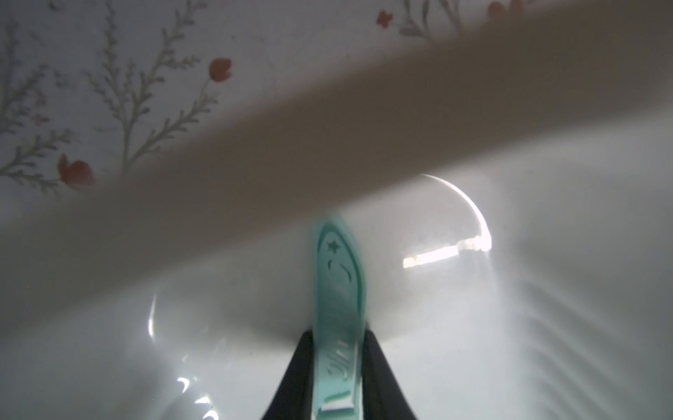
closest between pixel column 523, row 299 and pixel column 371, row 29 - Pixel column 371, row 29.
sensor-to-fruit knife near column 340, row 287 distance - 8.5 centimetres.
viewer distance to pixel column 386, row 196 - 7.6 centimetres.
